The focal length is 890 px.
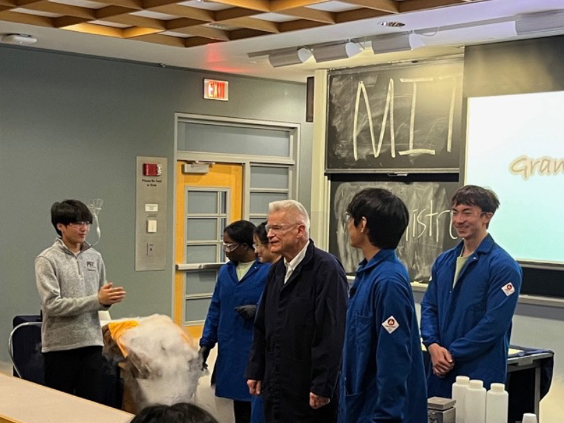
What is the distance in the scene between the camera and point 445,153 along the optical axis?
24.3 ft

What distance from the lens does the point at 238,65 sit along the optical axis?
28.9 feet

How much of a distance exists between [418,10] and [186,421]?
5.07 meters

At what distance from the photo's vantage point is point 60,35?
7.31 m

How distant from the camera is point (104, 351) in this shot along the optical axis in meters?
5.03

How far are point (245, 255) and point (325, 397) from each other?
1719 mm

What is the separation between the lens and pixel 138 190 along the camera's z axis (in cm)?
874

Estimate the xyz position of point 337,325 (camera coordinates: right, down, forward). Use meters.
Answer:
(0.21, 0.43, 3.36)

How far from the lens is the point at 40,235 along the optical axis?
8073mm

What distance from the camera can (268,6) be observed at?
19.9 ft

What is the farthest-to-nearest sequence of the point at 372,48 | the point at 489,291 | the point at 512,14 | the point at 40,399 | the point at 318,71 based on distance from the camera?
the point at 318,71, the point at 372,48, the point at 512,14, the point at 489,291, the point at 40,399

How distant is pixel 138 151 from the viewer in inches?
344

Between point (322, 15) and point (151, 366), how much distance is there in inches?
111

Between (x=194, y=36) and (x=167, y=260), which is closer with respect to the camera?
(x=194, y=36)

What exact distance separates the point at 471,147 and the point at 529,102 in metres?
0.61

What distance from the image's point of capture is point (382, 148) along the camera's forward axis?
7923 millimetres

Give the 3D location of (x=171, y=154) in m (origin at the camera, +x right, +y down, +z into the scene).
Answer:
(-1.11, -0.57, 8.96)

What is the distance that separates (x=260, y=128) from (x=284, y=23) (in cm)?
302

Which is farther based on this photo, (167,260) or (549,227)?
(167,260)

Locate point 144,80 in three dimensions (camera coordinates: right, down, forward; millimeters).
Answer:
(-1342, -1278, 8730)

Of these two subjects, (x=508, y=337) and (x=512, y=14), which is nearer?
(x=508, y=337)

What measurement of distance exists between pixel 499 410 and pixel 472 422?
13 centimetres

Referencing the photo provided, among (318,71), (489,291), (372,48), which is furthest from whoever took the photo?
(318,71)
